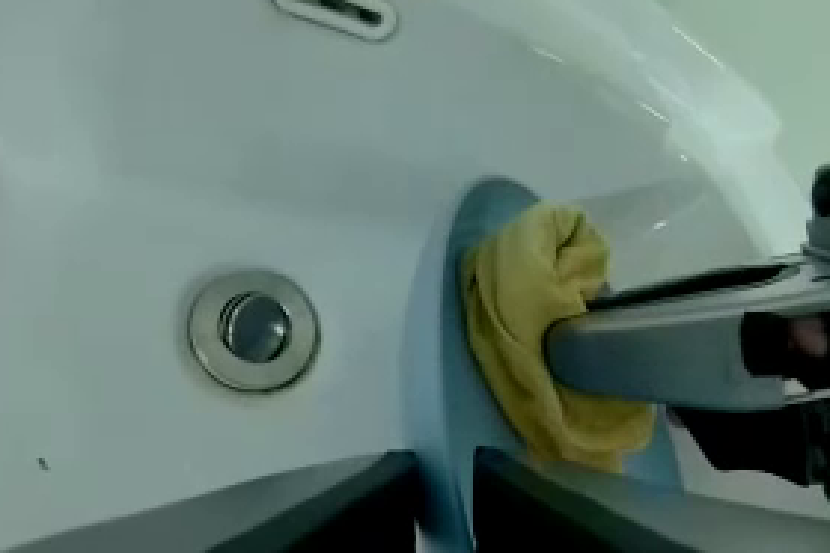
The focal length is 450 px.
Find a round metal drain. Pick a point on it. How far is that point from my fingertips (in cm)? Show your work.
Where the fingertips would meet: pixel (468, 433), depth ≈ 11.0 cm
Round metal drain: pixel (248, 325), depth ≈ 20.5 cm
Ahead = object depth − fingertip depth = 20.5 − 11.0 = 9.5 cm
Right of the fingertips ≈ -9.9 cm
Down from the fingertips ≈ -0.6 cm
Distance = √(ahead² + right² + down²) = √(9.5² + (-9.9)² + (-0.6)²) = 13.7 cm
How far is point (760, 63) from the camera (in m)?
0.538
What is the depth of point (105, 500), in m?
0.137
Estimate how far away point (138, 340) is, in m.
0.175
